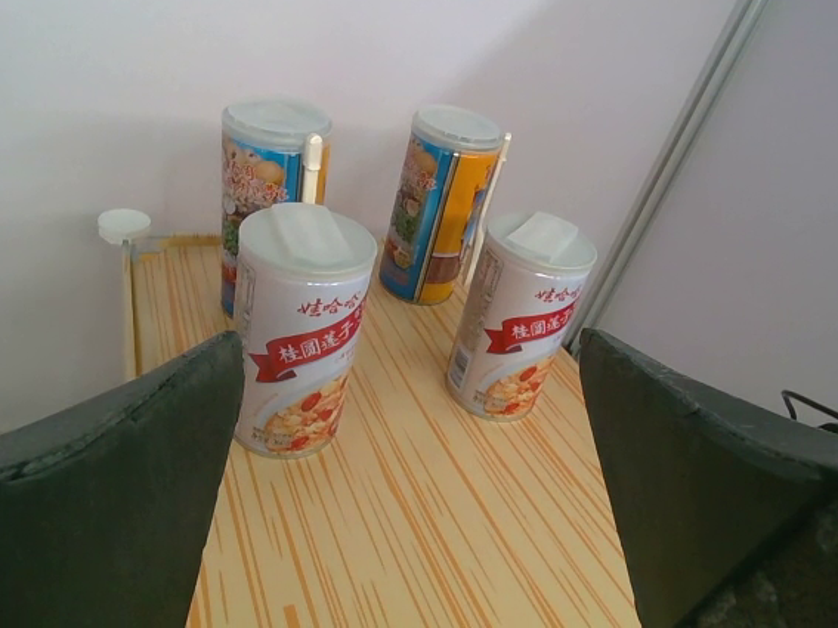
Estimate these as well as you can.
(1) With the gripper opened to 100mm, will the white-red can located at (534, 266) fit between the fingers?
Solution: Yep
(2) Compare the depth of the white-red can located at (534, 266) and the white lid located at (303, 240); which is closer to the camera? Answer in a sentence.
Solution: The white lid is closer to the camera.
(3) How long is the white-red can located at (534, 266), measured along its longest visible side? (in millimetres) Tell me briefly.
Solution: 135mm or so.
